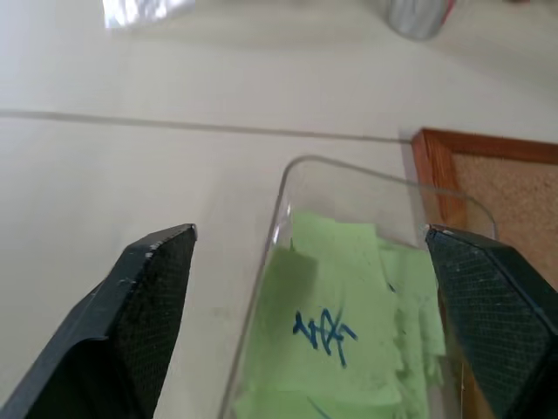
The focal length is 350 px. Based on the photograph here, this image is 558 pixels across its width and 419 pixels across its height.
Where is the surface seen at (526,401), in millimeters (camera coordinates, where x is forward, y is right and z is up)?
(60, 45, -35)

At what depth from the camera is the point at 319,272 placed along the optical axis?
0.511 feet

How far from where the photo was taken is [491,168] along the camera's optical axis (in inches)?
8.89

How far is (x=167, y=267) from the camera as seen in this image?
0.080 meters

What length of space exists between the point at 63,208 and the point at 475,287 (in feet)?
0.600

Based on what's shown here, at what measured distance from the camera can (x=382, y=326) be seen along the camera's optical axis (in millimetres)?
147

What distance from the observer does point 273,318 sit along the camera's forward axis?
0.144 meters

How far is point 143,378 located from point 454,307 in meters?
0.074

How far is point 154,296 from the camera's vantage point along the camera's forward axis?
0.070 m

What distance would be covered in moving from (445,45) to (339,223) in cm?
21.4

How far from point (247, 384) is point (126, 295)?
0.089 m

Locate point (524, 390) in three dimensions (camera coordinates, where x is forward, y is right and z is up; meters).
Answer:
(0.061, 0.045, -0.033)

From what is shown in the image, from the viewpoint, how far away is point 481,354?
74 millimetres

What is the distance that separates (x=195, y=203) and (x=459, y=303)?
0.136 meters

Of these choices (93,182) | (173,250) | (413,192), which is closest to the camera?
(173,250)

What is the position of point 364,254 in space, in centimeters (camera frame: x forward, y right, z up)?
(16.4, 4.1, -2.2)

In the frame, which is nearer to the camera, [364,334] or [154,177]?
[364,334]

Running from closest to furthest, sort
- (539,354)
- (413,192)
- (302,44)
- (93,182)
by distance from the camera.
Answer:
1. (539,354)
2. (93,182)
3. (413,192)
4. (302,44)

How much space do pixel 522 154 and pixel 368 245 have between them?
0.153 meters

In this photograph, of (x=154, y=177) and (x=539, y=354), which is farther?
(x=154, y=177)

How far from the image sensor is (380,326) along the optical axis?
0.481 ft

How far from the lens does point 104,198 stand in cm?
17.9

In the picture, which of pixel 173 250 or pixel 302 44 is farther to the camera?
pixel 302 44
